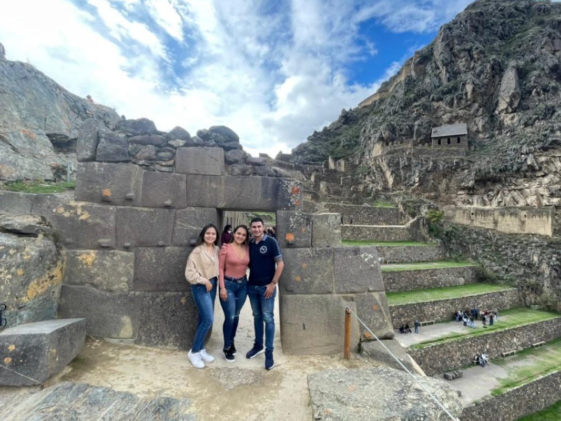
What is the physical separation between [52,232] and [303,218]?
322cm

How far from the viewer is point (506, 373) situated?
370 inches

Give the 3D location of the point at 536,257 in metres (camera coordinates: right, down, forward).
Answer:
(14.78, 2.68, 15.58)

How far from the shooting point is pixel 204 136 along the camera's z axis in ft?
13.5

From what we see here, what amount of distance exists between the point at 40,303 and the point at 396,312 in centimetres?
1037

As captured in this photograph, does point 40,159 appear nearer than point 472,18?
Yes

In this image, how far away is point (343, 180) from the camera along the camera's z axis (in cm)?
2892

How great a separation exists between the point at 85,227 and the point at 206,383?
249cm

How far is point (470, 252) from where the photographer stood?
16.7 m

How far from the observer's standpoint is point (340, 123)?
50.6 metres

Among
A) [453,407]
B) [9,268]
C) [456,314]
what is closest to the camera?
[453,407]

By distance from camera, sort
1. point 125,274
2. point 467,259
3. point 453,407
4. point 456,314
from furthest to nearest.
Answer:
point 467,259
point 456,314
point 125,274
point 453,407

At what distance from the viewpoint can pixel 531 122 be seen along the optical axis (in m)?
25.8

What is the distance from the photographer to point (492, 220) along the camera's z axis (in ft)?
59.9

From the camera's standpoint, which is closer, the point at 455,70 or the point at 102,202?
the point at 102,202

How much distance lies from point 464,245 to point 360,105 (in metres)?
43.3

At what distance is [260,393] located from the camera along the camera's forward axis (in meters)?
2.84

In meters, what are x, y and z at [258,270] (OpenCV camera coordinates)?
(-0.27, 0.75, 3.49)

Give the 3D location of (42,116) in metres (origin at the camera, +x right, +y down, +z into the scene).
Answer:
(-8.11, -3.23, 9.85)

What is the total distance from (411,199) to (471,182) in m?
8.51

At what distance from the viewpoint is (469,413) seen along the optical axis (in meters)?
7.92

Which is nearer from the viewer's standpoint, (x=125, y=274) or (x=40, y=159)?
(x=125, y=274)

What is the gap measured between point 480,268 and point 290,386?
16214 mm
